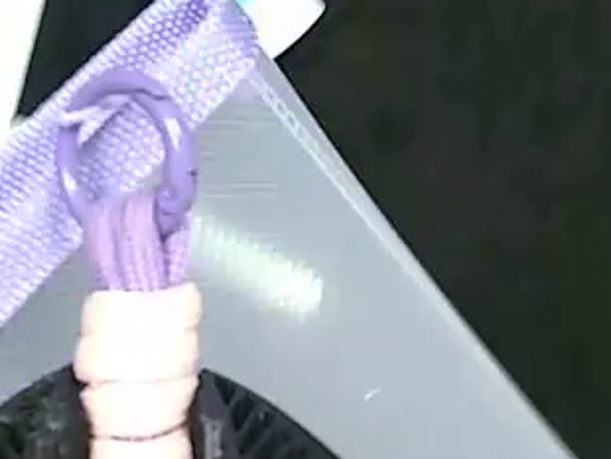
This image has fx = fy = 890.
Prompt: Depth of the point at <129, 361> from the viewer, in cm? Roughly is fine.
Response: About 12 centimeters

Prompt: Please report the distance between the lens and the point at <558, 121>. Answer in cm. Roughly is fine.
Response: About 22 centimeters

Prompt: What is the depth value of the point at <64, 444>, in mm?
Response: About 115 millimeters

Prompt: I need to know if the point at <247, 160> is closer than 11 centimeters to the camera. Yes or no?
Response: No

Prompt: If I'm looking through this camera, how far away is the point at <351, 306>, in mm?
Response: About 215 millimeters

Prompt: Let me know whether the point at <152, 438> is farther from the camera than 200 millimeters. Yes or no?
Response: No

